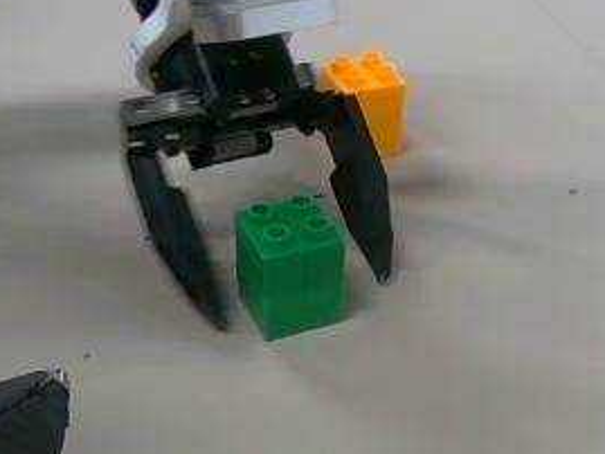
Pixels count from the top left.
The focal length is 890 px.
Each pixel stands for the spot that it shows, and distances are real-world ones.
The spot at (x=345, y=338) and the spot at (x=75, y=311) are 4in apart.
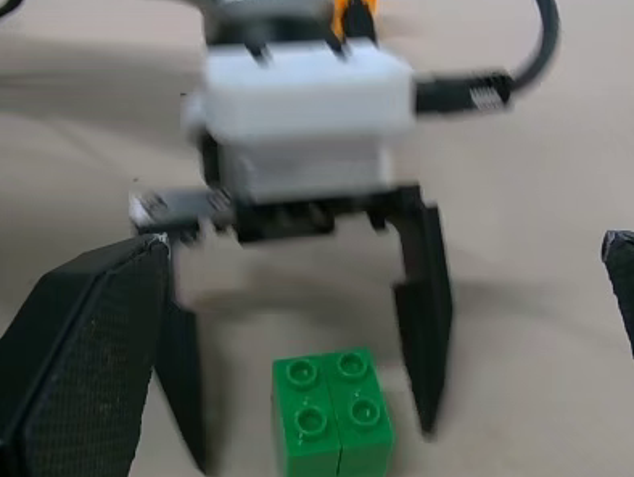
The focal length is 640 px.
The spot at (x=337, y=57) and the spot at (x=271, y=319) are 5in apart.
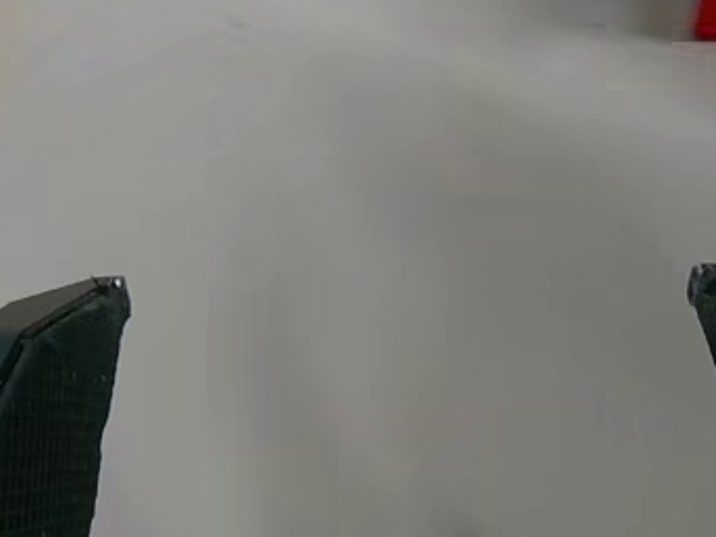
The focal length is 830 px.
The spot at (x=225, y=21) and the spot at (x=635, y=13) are 6in apart.
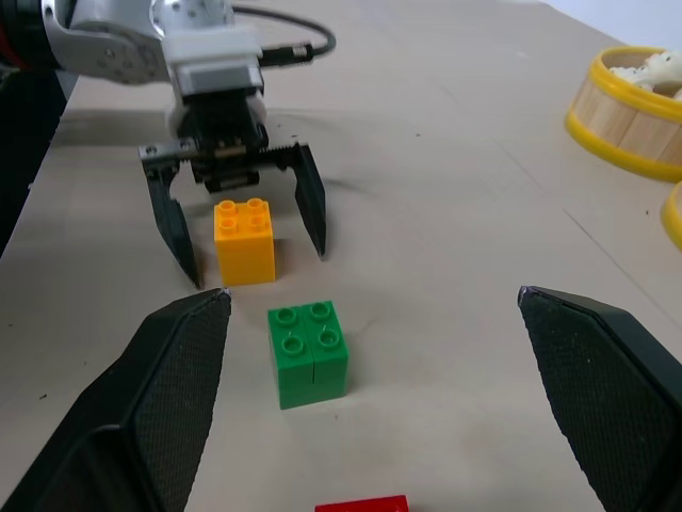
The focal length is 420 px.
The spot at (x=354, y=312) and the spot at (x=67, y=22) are 10in apart.
